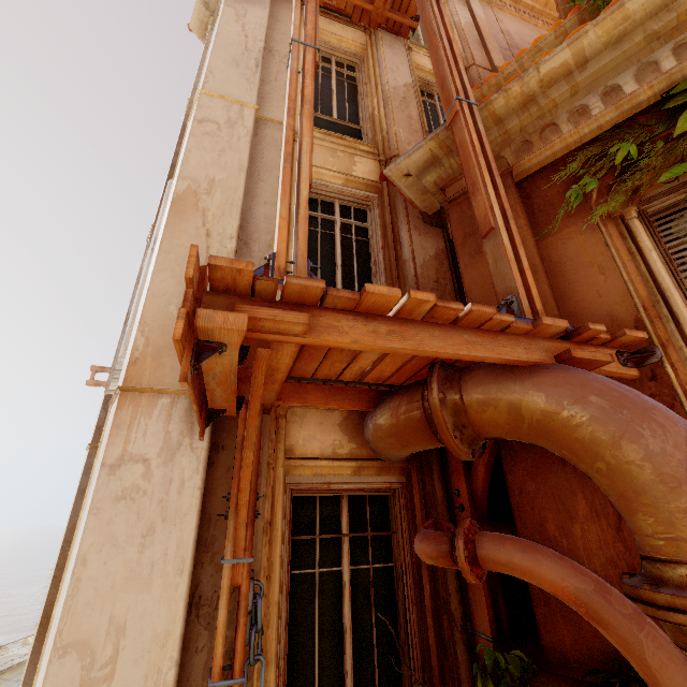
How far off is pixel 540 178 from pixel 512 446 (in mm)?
2601

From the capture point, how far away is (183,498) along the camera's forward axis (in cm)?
241

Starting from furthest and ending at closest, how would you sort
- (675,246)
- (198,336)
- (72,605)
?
(675,246) > (72,605) > (198,336)

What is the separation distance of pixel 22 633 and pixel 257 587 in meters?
77.7

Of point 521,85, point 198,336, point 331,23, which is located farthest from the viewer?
point 331,23

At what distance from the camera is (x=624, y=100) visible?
290cm

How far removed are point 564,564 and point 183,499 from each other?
7.43 feet

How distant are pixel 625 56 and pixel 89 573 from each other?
5532 mm

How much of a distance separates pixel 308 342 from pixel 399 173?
121 inches

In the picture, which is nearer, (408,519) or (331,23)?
(408,519)

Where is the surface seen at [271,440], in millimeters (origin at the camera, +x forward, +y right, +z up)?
(2955, -623, -836)

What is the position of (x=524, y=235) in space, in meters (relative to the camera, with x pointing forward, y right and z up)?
(3.07, 1.62, 0.96)

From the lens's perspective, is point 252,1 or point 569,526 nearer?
point 569,526

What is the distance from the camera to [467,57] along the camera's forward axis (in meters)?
7.62

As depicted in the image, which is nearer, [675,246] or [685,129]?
[685,129]

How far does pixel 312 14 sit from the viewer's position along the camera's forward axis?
3.03 meters

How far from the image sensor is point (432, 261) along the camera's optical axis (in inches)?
172

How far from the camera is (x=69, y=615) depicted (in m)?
2.00

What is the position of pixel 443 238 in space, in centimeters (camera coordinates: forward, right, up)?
(464, 136, 141)

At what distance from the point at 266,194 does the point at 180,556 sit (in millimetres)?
3609

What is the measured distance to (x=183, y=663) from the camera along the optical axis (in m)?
2.14

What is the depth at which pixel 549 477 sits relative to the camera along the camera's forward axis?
239 cm

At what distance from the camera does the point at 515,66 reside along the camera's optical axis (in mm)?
6402
